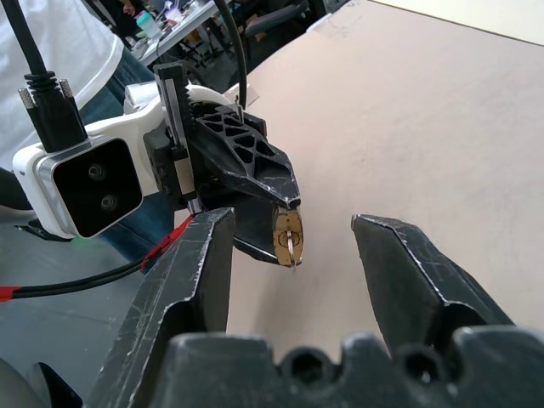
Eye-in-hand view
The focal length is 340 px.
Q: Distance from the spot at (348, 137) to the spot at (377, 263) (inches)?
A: 10.8 in
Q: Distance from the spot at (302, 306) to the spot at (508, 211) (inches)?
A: 5.7 in
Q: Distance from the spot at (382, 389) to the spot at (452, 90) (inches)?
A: 12.7 in
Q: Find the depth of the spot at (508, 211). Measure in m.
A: 0.203 m
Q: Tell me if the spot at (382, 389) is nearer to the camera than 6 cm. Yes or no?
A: Yes
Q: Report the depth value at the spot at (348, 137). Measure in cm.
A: 34.0 cm
